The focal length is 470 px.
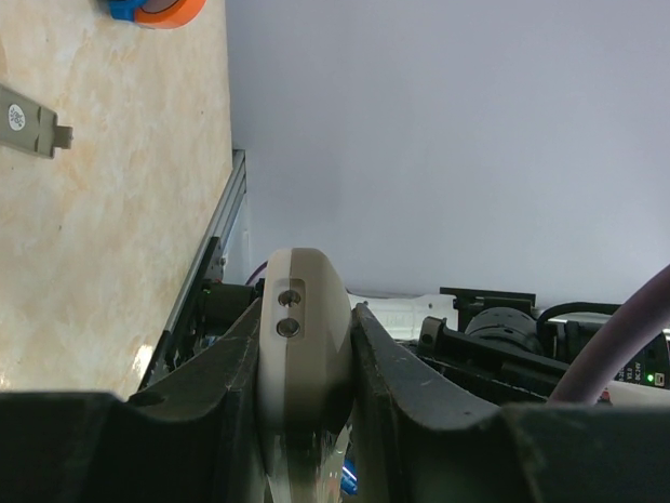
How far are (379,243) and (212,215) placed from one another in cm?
35.3

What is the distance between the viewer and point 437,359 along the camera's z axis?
25.9cm

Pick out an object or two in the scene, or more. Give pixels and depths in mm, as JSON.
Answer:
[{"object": "grey battery cover", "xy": [14, 117], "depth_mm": 195}]

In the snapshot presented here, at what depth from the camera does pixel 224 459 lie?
6.3cm

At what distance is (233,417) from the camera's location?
7.0 centimetres

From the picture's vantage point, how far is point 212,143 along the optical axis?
0.556 metres

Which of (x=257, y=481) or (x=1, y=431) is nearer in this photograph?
(x=1, y=431)

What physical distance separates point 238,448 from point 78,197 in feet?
0.777

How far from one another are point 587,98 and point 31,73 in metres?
0.700

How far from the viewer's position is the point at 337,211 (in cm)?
81.0

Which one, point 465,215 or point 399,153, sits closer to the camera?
point 399,153

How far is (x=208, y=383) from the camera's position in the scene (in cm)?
8.1

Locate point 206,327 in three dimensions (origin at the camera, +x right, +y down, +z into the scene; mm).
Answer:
(-143, 84, 511)

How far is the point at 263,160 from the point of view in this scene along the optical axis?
757 millimetres

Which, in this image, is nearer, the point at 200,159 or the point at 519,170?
the point at 200,159

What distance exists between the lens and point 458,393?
80mm

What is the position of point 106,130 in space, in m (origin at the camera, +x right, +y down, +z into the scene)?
(-0.144, -0.076, 0.285)

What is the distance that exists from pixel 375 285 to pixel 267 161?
32.0 cm
